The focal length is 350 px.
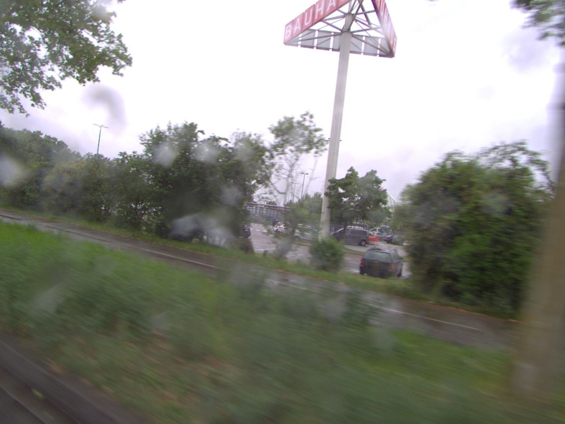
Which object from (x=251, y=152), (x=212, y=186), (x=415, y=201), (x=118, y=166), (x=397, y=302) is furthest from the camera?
(x=118, y=166)

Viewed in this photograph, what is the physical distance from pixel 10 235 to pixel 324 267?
8753mm

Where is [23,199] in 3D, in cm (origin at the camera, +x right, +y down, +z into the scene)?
(-1662, -78, 2140)

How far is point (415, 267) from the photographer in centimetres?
996

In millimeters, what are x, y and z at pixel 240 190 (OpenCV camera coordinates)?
(-2039, -968, 16606)

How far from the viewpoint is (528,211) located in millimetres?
8461

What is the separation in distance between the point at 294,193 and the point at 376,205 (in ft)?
59.9

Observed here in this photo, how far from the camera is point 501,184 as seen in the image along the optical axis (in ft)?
29.4

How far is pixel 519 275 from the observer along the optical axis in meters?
7.99

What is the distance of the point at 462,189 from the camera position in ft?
30.6

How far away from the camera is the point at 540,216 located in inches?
335

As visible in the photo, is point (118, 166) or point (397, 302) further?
point (118, 166)

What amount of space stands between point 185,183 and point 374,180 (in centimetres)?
2006

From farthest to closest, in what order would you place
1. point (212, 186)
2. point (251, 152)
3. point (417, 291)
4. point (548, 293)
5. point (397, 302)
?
1. point (212, 186)
2. point (251, 152)
3. point (417, 291)
4. point (397, 302)
5. point (548, 293)

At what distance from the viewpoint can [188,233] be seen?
621 inches

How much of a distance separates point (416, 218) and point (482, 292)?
2307 millimetres

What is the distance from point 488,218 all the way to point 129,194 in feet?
47.2

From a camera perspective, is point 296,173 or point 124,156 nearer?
point 296,173

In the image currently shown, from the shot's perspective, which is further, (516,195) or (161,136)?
(161,136)

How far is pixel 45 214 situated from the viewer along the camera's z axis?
61.7ft

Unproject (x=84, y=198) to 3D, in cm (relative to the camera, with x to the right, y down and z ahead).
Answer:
(-1072, -72, 1831)

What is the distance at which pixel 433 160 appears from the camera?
372 inches

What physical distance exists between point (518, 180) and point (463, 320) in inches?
171
